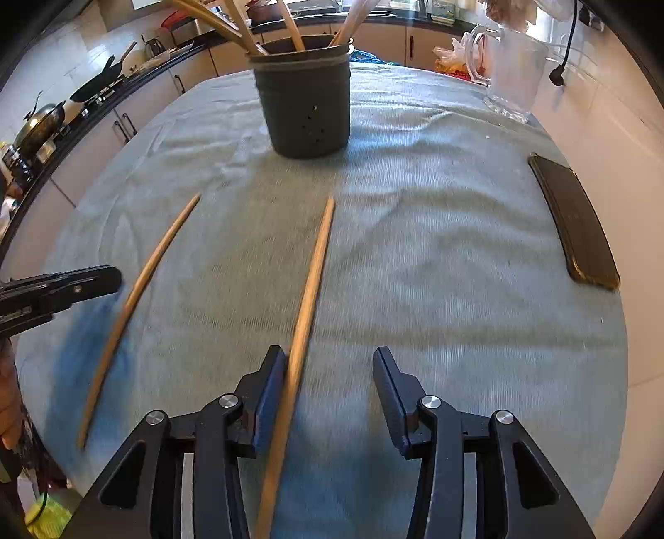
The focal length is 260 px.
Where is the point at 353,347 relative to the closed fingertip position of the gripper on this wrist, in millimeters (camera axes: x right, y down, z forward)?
(13, -5, 0)

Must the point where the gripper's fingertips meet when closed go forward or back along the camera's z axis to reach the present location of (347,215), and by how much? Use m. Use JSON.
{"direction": "forward", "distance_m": 0.039}

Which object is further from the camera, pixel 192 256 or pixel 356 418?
pixel 192 256

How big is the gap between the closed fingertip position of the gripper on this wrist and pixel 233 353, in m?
0.05

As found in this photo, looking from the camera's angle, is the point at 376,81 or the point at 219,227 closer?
the point at 219,227

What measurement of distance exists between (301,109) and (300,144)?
0.114 ft

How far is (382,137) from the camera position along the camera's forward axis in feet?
0.69

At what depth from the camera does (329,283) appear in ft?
0.48

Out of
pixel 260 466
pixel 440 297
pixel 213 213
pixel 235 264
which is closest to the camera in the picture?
pixel 260 466

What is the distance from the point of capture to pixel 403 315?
5.31 inches

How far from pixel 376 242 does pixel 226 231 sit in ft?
0.35

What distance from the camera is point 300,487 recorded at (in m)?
0.10

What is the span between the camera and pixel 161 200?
0.20 meters

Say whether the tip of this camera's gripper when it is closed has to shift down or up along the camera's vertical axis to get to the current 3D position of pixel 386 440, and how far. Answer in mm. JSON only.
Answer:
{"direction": "down", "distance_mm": 39}

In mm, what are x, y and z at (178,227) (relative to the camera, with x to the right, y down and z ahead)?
(-123, -48, 181)

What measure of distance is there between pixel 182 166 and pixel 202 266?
5.92 inches

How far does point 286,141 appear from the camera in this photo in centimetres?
18.7

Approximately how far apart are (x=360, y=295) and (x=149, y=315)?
145 mm

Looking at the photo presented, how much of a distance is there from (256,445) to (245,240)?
0.443 feet

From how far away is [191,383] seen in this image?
4.96 inches

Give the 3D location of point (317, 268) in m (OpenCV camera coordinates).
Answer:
(-0.006, -0.011, 0.149)

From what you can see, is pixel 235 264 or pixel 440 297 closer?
pixel 440 297

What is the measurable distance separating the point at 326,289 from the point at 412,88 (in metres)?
0.34

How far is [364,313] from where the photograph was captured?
13.7 centimetres

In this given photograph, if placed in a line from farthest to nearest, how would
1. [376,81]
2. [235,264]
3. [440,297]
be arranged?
1. [376,81]
2. [235,264]
3. [440,297]

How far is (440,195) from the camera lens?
0.17 metres

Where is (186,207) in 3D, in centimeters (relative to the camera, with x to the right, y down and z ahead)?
(-12.1, -6.9, 18.8)
